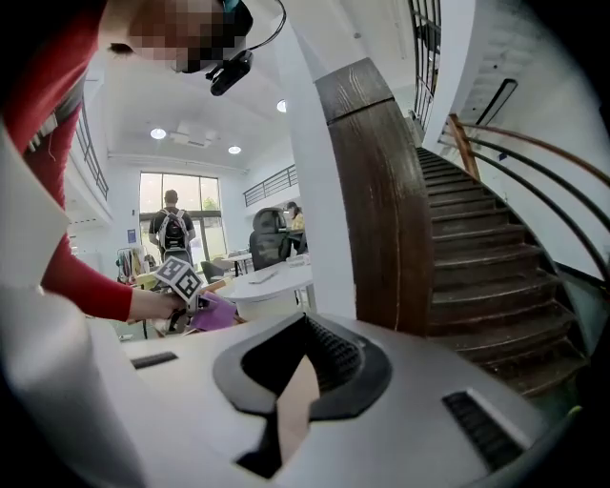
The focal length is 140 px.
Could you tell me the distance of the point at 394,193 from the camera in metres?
0.204

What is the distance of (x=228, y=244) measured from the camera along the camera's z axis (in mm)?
5333

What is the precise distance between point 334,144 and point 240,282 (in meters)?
0.632

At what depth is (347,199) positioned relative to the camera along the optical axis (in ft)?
0.818

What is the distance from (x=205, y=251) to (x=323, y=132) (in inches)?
233.83

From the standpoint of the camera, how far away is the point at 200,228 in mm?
4665

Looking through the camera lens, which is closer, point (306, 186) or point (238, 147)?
point (306, 186)

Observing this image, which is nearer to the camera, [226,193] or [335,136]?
[335,136]

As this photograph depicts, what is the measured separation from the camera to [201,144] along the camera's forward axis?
3.656m

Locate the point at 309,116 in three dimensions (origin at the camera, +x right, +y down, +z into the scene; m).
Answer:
(0.002, -0.280, 0.263)

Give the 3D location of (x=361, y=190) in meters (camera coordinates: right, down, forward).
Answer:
(0.091, -0.090, 0.233)

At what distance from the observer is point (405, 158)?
0.601 ft

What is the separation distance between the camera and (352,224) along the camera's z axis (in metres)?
0.251

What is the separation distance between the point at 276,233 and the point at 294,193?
161.92 inches

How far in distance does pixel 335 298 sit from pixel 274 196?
536.5cm

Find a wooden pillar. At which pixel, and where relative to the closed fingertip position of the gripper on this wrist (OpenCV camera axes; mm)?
(380, 192), offset (124, -135, 109)

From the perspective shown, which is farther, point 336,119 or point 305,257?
point 305,257

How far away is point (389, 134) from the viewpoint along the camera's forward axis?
0.188 meters

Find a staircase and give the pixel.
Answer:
[486, 257]
